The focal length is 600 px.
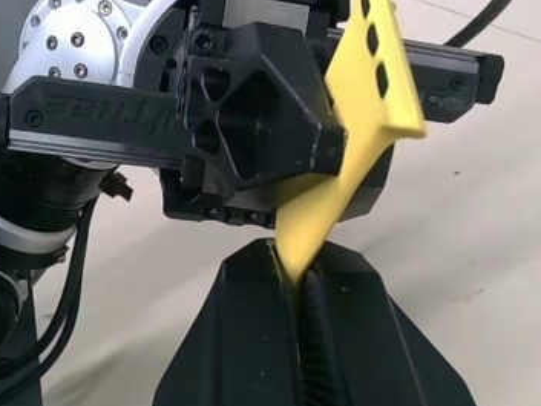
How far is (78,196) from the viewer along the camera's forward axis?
0.899ft

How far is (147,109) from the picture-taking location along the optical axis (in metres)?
0.15

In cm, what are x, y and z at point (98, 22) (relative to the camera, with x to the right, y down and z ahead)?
(-6.7, -7.0, 23.1)

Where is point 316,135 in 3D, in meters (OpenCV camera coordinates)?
(0.006, -0.009, 0.081)

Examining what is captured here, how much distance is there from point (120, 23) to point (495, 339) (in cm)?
21.0

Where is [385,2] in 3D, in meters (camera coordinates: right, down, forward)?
(0.014, -0.025, 0.076)

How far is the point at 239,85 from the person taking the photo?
4.23 inches

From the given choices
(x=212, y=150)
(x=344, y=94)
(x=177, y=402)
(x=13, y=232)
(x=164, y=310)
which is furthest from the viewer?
(x=164, y=310)

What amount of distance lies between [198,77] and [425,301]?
0.22 m

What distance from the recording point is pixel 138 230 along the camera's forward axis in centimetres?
44.7

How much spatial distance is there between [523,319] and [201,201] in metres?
0.18

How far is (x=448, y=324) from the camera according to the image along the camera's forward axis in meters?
0.29

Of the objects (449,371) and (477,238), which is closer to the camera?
(449,371)

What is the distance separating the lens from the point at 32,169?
0.26 metres

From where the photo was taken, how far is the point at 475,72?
0.17 metres

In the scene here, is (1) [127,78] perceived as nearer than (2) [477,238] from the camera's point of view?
Yes

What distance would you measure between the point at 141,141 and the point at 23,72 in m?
0.12

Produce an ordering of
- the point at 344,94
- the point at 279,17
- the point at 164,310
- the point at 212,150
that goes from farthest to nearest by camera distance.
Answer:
the point at 164,310 → the point at 279,17 → the point at 212,150 → the point at 344,94

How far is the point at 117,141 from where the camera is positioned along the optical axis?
5.66 inches

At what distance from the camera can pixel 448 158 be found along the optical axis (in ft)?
1.24

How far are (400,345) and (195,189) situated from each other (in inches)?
3.59

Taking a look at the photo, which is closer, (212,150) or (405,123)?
(405,123)
